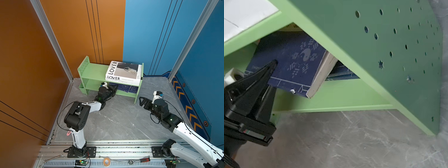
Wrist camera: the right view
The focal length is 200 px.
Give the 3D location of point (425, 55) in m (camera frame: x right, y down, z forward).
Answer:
(0.135, -0.040, 0.278)

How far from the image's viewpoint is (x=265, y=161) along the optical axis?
0.601 m

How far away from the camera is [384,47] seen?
0.197 meters

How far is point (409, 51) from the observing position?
23.8 centimetres

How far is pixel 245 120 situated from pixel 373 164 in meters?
0.212

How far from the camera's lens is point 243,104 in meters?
0.288

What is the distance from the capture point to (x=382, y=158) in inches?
13.54

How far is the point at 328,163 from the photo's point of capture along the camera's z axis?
43.3 centimetres

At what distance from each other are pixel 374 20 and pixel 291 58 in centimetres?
14.5

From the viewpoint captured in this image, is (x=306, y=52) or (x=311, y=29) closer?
(x=311, y=29)

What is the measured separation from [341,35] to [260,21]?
5.9 cm

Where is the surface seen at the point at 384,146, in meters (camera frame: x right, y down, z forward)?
(0.089, 0.105, 0.352)

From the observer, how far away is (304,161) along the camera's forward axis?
0.488 meters

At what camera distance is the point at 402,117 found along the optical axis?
0.350m

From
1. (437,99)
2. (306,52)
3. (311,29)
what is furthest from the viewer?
(437,99)

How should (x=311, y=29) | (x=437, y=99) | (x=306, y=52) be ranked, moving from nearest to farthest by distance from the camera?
(x=311, y=29), (x=306, y=52), (x=437, y=99)

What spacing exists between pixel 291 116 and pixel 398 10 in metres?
0.461

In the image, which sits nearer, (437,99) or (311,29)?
(311,29)

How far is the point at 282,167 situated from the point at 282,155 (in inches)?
1.25

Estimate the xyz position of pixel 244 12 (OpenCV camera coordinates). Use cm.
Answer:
(-6.1, -4.7, 15.1)

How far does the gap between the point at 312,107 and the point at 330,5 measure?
0.679 ft

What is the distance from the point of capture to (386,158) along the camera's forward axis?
1.116 feet
